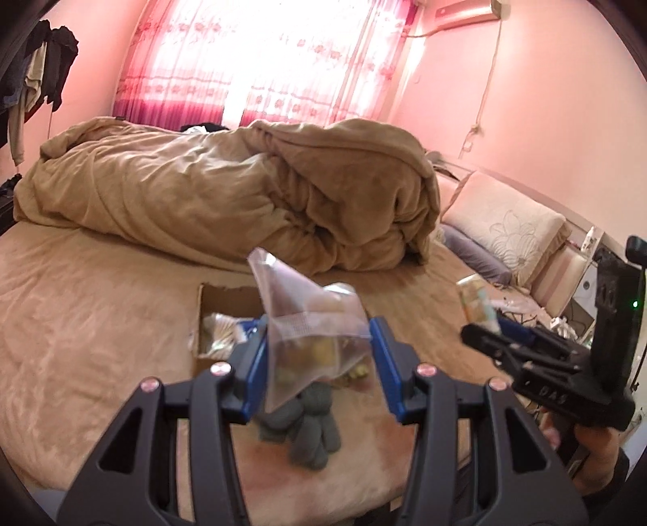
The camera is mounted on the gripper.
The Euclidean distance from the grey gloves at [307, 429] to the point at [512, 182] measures 71.5 inches.
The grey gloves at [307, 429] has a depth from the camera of 8.8 inches.
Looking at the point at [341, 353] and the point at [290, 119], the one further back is the point at [290, 119].
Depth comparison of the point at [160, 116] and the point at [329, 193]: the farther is the point at [160, 116].
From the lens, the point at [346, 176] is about 16.9 inches away.
